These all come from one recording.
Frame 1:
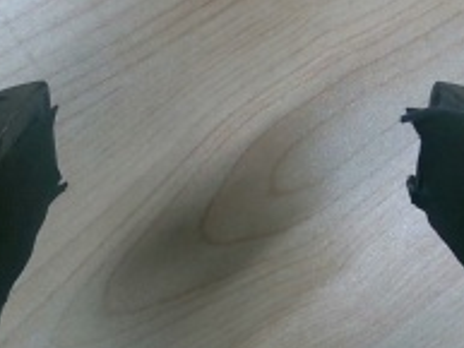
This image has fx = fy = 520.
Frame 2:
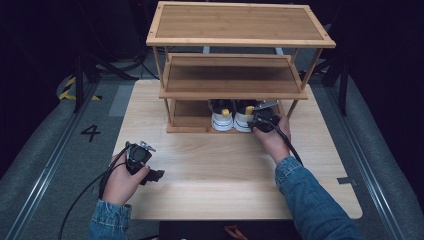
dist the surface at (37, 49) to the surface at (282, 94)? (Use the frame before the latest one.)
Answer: 6.6cm
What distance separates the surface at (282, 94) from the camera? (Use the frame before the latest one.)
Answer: 13.8cm
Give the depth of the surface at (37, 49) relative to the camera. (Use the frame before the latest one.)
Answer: 13.2cm
